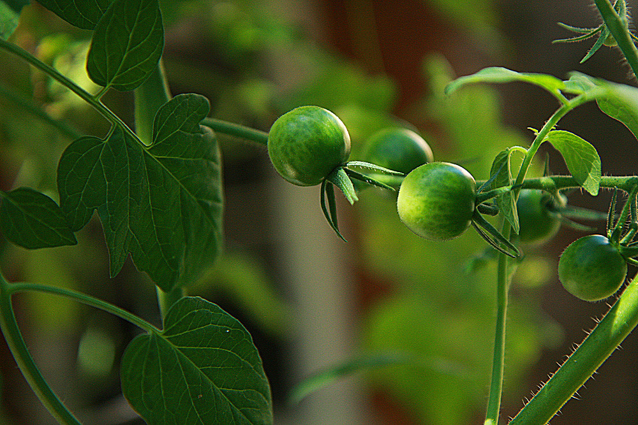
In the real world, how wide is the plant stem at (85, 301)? 2 millimeters.
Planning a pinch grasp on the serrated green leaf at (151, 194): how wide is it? 39 millimeters.
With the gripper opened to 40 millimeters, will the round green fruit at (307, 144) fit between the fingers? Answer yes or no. Yes.
